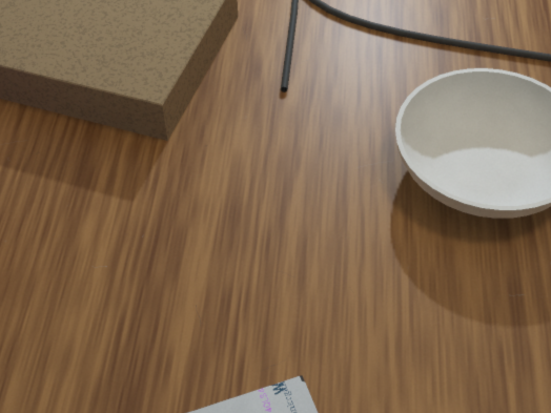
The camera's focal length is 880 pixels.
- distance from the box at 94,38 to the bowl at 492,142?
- 282 mm
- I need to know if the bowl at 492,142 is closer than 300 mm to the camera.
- no
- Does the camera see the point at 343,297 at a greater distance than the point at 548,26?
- no
